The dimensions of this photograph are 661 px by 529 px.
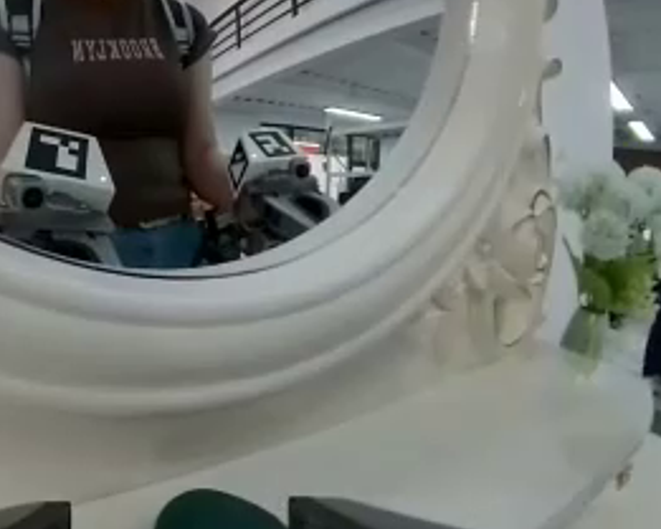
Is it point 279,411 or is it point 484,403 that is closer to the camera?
point 279,411

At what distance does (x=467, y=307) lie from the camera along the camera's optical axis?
29.2 centimetres

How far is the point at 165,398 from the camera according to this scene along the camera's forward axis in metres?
0.128

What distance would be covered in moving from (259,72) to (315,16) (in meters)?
1.190

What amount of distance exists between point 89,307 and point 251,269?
0.086 metres

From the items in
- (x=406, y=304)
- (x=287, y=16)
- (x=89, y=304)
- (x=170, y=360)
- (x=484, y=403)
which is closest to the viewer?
(x=89, y=304)

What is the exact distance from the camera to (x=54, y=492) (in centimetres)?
11.3

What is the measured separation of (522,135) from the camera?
0.279 meters

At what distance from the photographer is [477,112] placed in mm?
258

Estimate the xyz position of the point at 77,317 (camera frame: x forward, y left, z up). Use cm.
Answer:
(10.0, 7.8, -1.6)

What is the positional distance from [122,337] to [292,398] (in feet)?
0.338

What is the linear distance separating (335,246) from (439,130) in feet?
0.400

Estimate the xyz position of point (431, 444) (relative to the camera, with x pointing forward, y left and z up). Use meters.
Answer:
(0.225, -0.066, -0.104)

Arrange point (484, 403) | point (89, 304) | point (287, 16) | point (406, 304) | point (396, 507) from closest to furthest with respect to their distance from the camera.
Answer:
1. point (89, 304)
2. point (396, 507)
3. point (406, 304)
4. point (484, 403)
5. point (287, 16)

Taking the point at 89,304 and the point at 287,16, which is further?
the point at 287,16

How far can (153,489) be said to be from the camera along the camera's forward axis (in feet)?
0.475

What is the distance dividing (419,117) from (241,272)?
0.606ft

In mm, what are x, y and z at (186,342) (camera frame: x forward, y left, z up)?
(129, 51, -28)

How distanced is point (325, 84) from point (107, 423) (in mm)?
5733

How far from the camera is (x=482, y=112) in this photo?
0.257 m

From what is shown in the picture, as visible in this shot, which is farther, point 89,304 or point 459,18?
point 459,18

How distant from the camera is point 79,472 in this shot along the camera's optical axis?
0.120 metres

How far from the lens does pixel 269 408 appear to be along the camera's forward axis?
0.594ft
